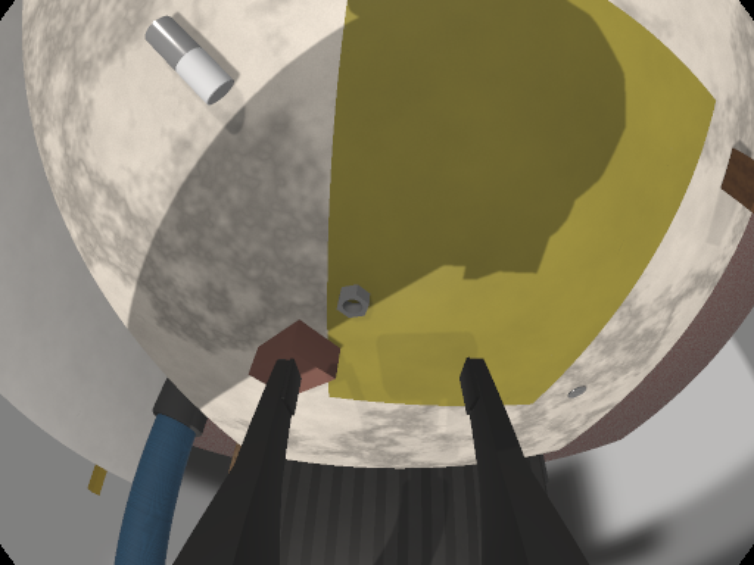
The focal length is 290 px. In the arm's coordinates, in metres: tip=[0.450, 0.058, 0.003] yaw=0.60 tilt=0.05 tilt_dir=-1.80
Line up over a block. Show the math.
Block: pixel (305, 350)
Spot straight below the gripper: (383, 282)
Offset right in the picture ≈ -0.045 m
Offset up in the picture ≈ -0.039 m
Picture right, in the arm's axes = (cos(yaw), sin(yaw)) = (cos(0.60), sin(0.60)) = (0.825, 0.565)
Picture up, in the arm's axes = (-sin(yaw), cos(yaw)) = (-0.565, 0.825)
Move = offset right × picture right + offset up × picture up = -0.045 × (0.825, 0.565) + (-0.039) × (-0.565, 0.825) = (-0.015, -0.058) m
New position = tip + move = (0.450, 0.058) + (-0.015, -0.058) = (0.435, 0.000) m
Distance to move = √((-0.015)² + (-0.058)²) = 0.060 m
Lined up already (within 0.02 m)? 0.060 ≥ 0.02, so no
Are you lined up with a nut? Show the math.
Nut: pixel (349, 306)
Spot straight below the gripper: (383, 282)
Offset right in the picture ≈ -0.019 m
Offset up in the picture ≈ -0.015 m
Picture right, in the arm's axes = (cos(yaw), sin(yaw)) = (cos(0.60), sin(0.60)) = (0.825, 0.565)
Picture up, in the arm's axes = (-sin(yaw), cos(yaw)) = (-0.565, 0.825)
Move = offset right × picture right + offset up × picture up = -0.019 × (0.825, 0.565) + (-0.015) × (-0.565, 0.825) = (-0.007, -0.023) m
New position = tip + move = (0.450, 0.058) + (-0.007, -0.023) = (0.443, 0.035) m
Distance to move = √((-0.007)² + (-0.023)²) = 0.024 m
Lined up (within 0.02 m)? 0.024 ≥ 0.02, so no
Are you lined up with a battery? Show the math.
Battery: pixel (189, 59)
Spot straight below the gripper: (383, 282)
Offset right in the picture ≈ -0.073 m
Offset up in the picture ≈ 0.119 m
Picture right, in the arm's axes = (cos(yaw), sin(yaw)) = (cos(0.60), sin(0.60)) = (0.825, 0.565)
Picture up, in the arm's axes = (-sin(yaw), cos(yaw)) = (-0.565, 0.825)
Move = offset right × picture right + offset up × picture up = -0.073 × (0.825, 0.565) + 0.119 × (-0.565, 0.825) = (-0.127, 0.057) m
New position = tip + move = (0.450, 0.058) + (-0.127, 0.057) = (0.323, 0.115) m
Distance to move = √((-0.127)² + 0.057²) = 0.139 m
Lined up (within 0.02 m)? 0.139 ≥ 0.02, so no
